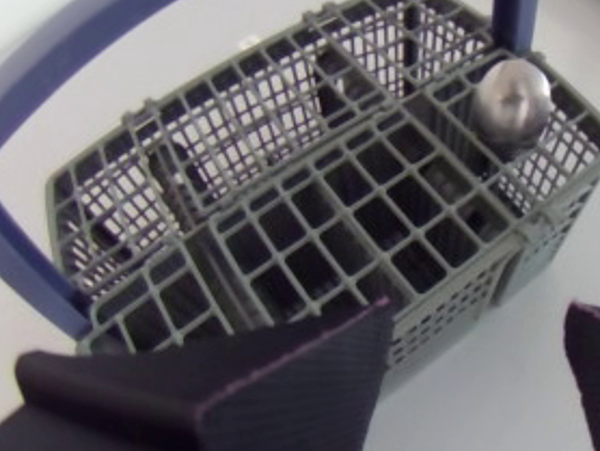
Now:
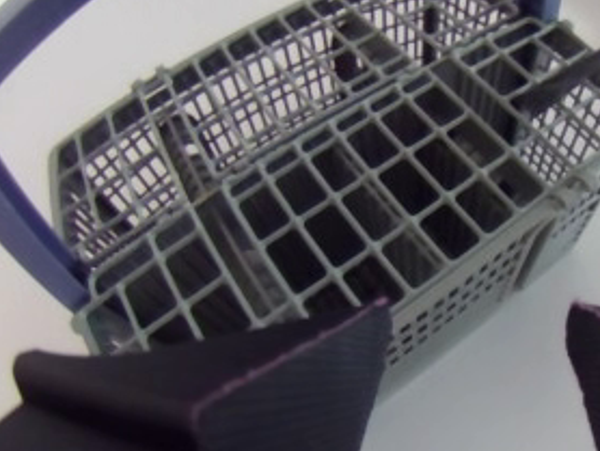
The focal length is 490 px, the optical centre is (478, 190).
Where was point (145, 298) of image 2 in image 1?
[144, 325]
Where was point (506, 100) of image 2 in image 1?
[475, 137]
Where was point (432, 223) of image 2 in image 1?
[403, 259]
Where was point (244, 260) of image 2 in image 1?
[232, 293]
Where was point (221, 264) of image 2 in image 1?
[210, 298]
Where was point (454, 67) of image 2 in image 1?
[427, 103]
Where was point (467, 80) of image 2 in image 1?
[440, 116]
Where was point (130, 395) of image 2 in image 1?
on the gripper
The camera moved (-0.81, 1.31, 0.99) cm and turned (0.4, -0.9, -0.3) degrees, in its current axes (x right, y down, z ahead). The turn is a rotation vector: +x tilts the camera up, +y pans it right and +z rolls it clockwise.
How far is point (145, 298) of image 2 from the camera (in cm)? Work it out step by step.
In image 1: (144, 325)
Lens distortion: too large to triangulate
Estimated depth ≈ 12.6 cm
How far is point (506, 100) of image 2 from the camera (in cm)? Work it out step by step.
In image 1: (475, 137)
Lens distortion: small
Corrected for the turn = (475, 137) rotated by (-0.4, 0.9, 0.3) degrees = (483, 140)
Parallax in y = 140 - 100 = 40 px
Pixels from centre = 140 - 190 = -50 px
Depth = (focal length · move down - pixels from centre · move ahead) / parallax = (490 · 1.31 - (-50) · 0.99) / 40 = (641.9 - (-49.5)) / 40 = 691.4 / 40 = 17.3 cm
